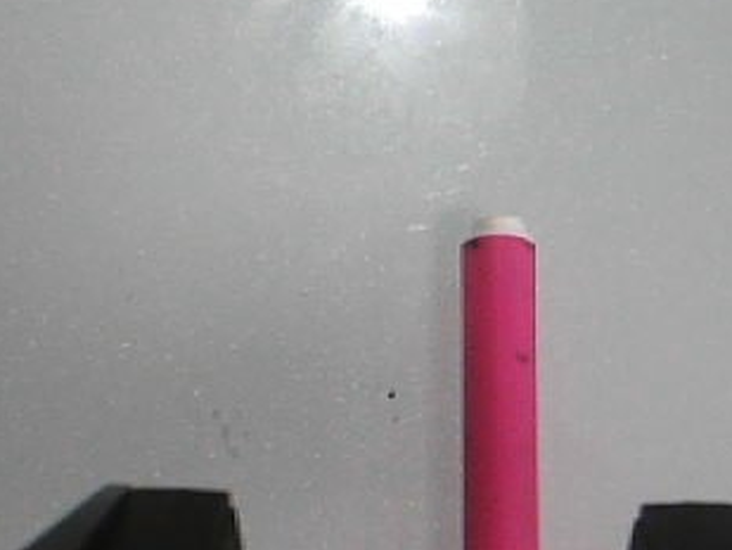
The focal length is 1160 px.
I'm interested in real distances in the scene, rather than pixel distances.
<question>Point x=666, y=411 to point x=212, y=442, how far?</question>
<answer>My estimate is 97 millimetres.</answer>
<question>Find the depth of point x=36, y=231.</question>
<answer>Close to 265 millimetres.</answer>
<question>What depth does the camera see point x=105, y=69 at?</question>
<answer>That's 275 millimetres.</answer>
<question>Estimate the distance between the camera and point x=297, y=480.</question>
<answer>246 millimetres from the camera.</answer>
<question>What depth does the camera see point x=666, y=411 at?</question>
<answer>Estimated at 243 millimetres.</answer>
<question>Say the depth of point x=306, y=302.</question>
<answer>Close to 256 millimetres.</answer>
